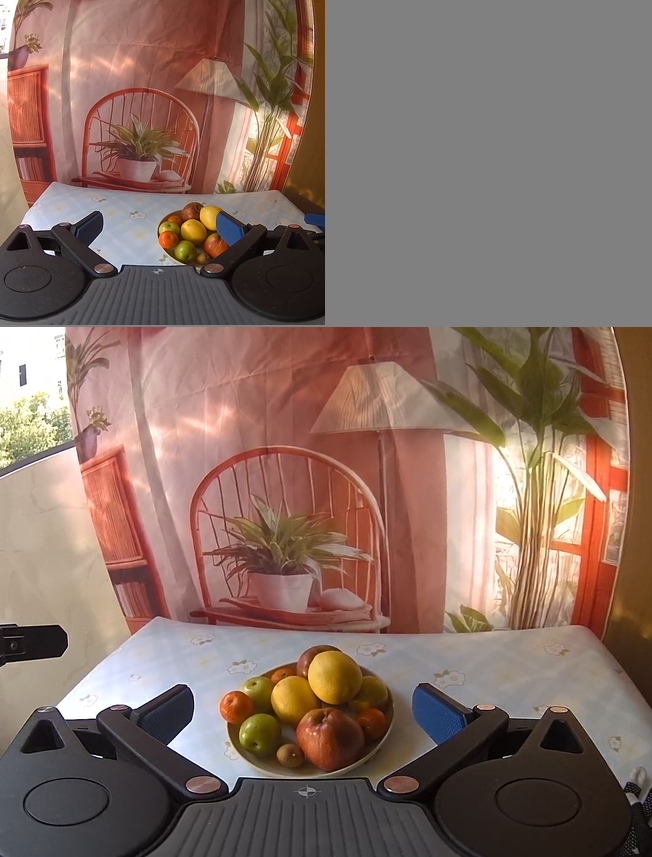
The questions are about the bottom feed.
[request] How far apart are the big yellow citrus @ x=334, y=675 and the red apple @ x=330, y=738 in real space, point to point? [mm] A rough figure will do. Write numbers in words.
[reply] Sixty-six millimetres
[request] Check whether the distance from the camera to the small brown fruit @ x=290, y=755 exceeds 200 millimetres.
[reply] Yes
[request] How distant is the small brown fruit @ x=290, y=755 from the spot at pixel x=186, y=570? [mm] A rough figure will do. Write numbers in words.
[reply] Five hundred fifty-three millimetres
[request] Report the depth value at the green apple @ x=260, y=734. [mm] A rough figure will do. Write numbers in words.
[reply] Three hundred twenty-one millimetres
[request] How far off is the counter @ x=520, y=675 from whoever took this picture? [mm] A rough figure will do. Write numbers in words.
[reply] Four hundred three millimetres
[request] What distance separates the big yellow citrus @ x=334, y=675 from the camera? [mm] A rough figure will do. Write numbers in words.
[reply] Three hundred thirty-six millimetres
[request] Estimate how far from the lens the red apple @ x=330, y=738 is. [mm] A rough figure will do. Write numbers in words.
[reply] Two hundred ninety-three millimetres
